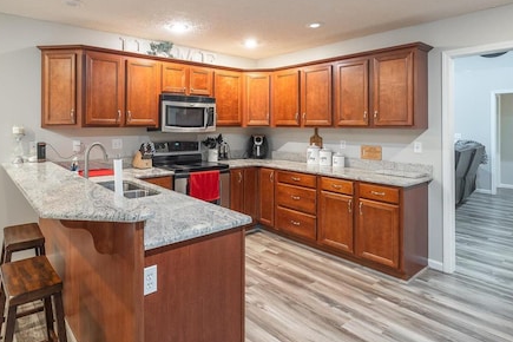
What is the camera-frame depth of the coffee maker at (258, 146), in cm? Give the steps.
Edges: (258, 134), (258, 158)
True size across the line of sight: about 38.6 cm
Size in the image = 158 - 134 = 24 px
Focal length: about 330 px
Depth = focal length * true size / size in the image = 330 * 38.6 / 24 = 530.8 cm
